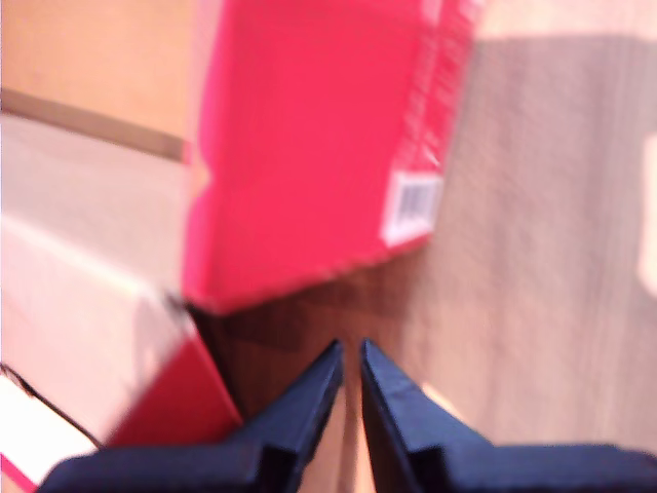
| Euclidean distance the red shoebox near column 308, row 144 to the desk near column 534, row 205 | 0.083 meters |
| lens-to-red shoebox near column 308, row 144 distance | 0.085 meters |
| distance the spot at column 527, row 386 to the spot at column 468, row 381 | 0.019 meters |
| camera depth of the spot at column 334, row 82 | 0.086 meters |
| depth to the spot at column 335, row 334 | 0.182 meters |
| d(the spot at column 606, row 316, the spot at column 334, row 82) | 0.103 meters |
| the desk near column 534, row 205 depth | 0.138 meters |
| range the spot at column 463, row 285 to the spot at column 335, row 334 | 0.056 meters |
